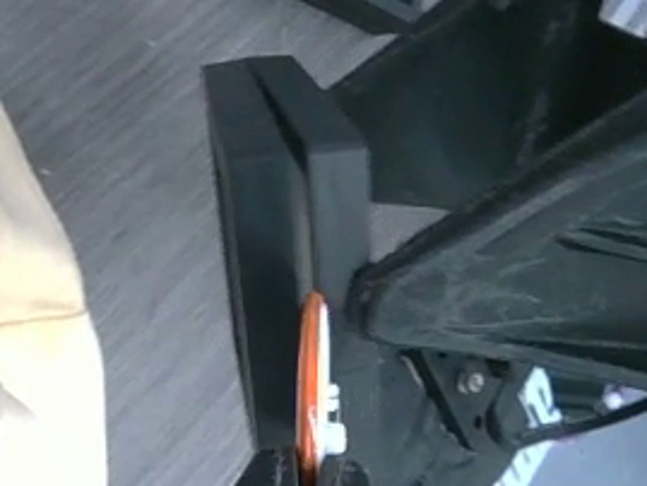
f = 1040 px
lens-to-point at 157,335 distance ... 32.7 cm
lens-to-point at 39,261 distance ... 26.4 cm
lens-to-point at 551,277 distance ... 18.0 cm
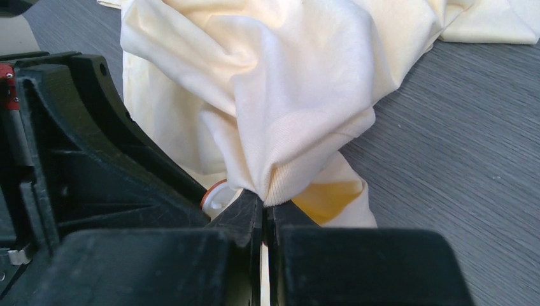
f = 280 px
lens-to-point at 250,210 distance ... 9.7 cm
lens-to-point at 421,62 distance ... 21.8 cm
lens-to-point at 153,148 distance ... 17.3 cm
